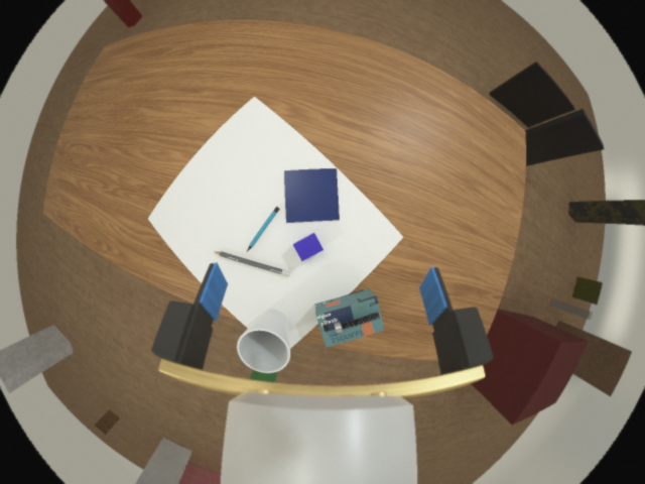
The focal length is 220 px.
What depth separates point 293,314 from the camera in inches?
14.74

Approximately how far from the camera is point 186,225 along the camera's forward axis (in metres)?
0.351

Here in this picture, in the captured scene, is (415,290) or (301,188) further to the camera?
(415,290)

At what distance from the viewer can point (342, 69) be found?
34.4 centimetres

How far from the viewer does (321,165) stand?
0.358m

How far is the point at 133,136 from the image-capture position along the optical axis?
326mm

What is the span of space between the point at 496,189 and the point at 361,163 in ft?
1.082

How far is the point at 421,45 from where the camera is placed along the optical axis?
3.462 feet

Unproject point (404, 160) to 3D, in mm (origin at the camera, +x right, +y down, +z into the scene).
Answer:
(151, -149, 365)

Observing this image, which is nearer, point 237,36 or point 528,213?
point 237,36

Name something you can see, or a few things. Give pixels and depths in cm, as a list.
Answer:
- tile (311, 195): 35.8 cm
- cup (264, 344): 33.7 cm
- block (307, 246): 33.6 cm
- pencil (253, 263): 35.5 cm
- bolt (356, 322): 31.4 cm
- pen (263, 228): 35.3 cm

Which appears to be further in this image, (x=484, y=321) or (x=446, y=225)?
(x=484, y=321)

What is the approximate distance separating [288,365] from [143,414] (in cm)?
183.7

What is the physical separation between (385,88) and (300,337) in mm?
511

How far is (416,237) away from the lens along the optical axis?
14.85 inches

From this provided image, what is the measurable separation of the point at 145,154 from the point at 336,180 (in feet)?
1.333

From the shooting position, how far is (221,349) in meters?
1.139

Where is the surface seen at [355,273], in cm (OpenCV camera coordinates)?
(5.7, 5.5, 37.5)
